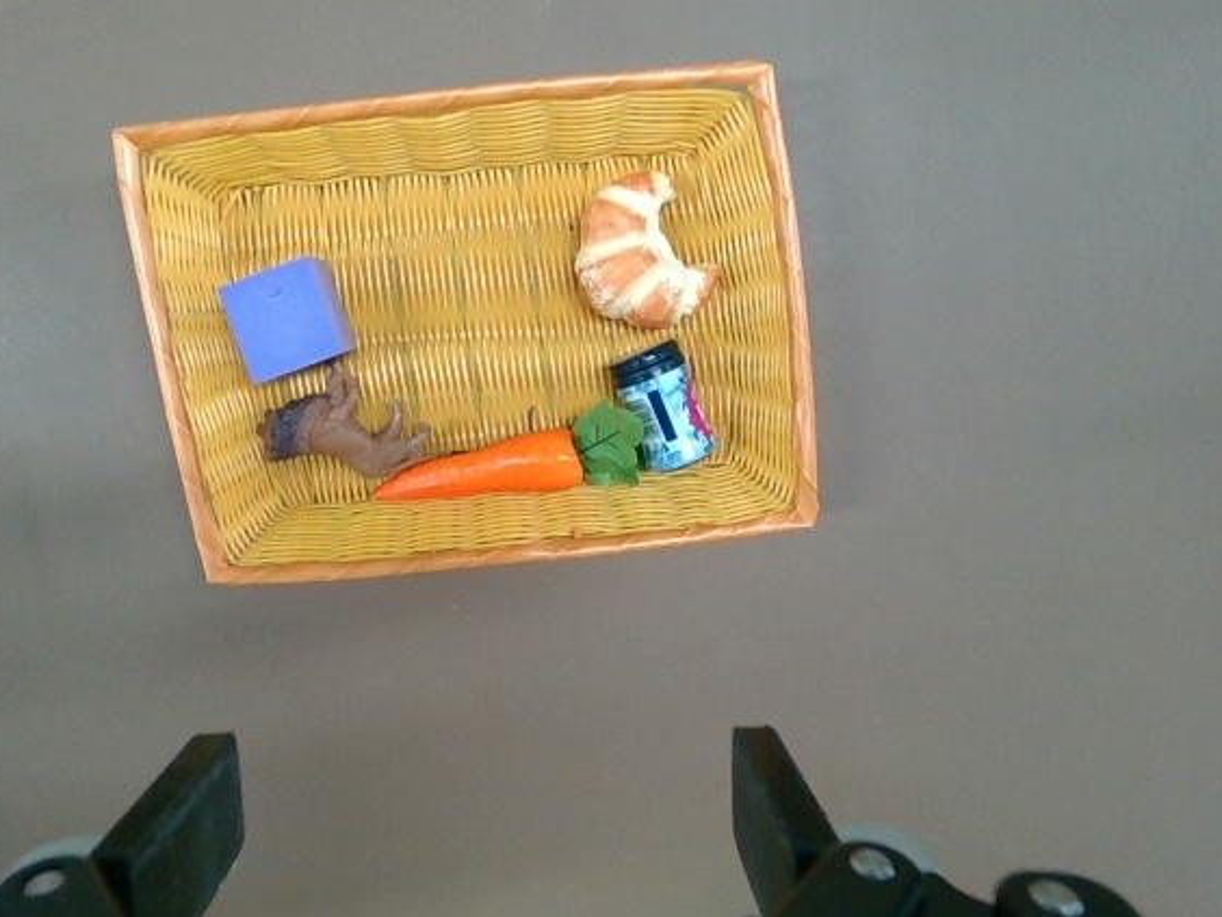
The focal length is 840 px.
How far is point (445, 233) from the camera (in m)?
0.559
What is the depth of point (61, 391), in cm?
57.6
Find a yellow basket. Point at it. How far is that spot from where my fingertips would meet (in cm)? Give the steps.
Where the fingertips would meet: at (489, 742), depth ≈ 16.4 cm
Yellow basket: at (440, 200), depth ≈ 55.6 cm
Forward = object depth - fingertip depth = 55.6 - 16.4 = 39.2 cm
Right of the fingertips ≈ -5.8 cm
Down from the fingertips ≈ -21.7 cm
Total distance = sqrt(forward^2 + right^2 + down^2) = sqrt(39.2^2 + (-5.8)^2 + (-21.7)^2) = 45.2 cm
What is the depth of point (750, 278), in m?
0.539
